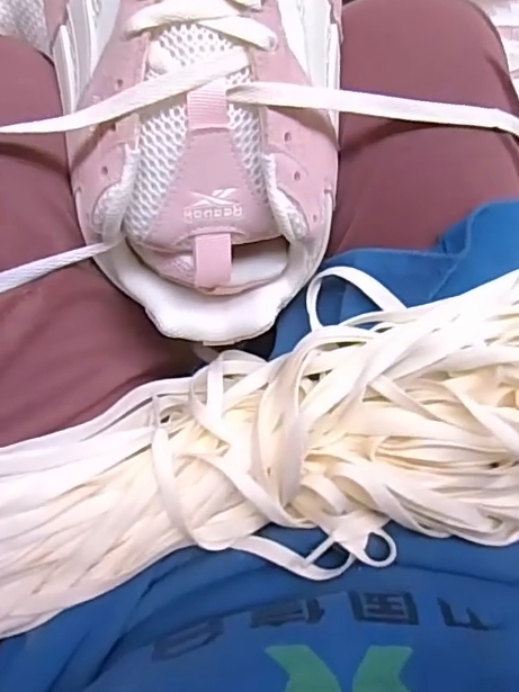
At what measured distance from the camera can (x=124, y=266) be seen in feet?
0.955

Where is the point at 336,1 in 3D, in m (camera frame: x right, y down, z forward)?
(0.033, -0.148, 0.254)

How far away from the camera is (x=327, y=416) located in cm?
29.9

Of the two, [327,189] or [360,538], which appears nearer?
[327,189]

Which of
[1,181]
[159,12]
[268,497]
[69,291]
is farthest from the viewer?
[268,497]

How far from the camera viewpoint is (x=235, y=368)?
34.1cm

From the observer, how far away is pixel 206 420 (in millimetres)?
313

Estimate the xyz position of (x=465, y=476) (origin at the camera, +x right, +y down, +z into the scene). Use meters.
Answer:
(0.098, 0.060, 0.307)

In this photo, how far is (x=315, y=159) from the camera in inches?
10.39

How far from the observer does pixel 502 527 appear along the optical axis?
0.325 meters

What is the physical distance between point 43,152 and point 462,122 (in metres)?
0.185

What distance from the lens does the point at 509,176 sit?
0.299 meters

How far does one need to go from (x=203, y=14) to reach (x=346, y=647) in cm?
25.1

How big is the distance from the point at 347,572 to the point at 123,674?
10.7 cm

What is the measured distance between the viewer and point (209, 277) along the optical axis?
10.67 inches

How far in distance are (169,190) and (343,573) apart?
0.635 feet

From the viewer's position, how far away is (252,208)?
260mm

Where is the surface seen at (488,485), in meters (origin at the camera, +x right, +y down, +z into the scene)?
(0.108, 0.065, 0.308)

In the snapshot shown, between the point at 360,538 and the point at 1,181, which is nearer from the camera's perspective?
the point at 1,181

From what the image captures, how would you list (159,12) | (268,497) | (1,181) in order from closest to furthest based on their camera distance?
(159,12) → (1,181) → (268,497)

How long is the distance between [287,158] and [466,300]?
117mm

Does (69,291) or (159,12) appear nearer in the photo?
(159,12)
